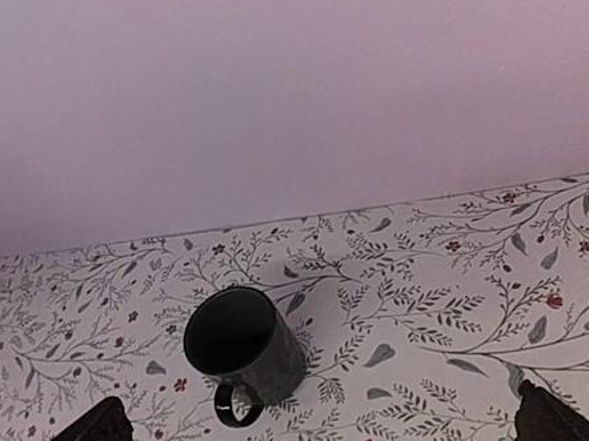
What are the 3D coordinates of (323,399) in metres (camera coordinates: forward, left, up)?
(0.399, -0.025, -0.165)

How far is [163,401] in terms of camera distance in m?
0.454

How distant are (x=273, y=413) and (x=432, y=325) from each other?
0.171 meters

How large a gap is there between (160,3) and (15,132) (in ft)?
1.058

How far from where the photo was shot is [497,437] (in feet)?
1.029

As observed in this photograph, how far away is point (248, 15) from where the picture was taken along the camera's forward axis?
39.7 cm

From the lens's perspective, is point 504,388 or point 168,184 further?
point 168,184

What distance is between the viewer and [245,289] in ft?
1.338

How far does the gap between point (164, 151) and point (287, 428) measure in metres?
0.347

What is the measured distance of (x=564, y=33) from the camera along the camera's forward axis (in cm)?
34.7

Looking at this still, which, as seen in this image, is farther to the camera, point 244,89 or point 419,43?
point 244,89

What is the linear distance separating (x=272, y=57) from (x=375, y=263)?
0.242 metres

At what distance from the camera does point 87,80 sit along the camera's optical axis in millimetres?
477

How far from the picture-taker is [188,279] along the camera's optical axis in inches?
22.67

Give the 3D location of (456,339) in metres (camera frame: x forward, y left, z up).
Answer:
(0.391, -0.148, -0.111)

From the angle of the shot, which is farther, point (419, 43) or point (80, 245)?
point (80, 245)

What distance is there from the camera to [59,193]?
0.635 meters

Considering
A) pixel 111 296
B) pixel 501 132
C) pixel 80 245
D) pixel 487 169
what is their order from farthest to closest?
pixel 80 245 > pixel 111 296 > pixel 487 169 > pixel 501 132

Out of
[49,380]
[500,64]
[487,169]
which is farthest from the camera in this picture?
[49,380]

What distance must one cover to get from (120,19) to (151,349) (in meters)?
0.374

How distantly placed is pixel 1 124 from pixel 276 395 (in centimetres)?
52.2

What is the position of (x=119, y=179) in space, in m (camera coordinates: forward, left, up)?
(0.588, 0.239, 0.054)

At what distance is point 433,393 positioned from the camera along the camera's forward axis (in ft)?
1.193
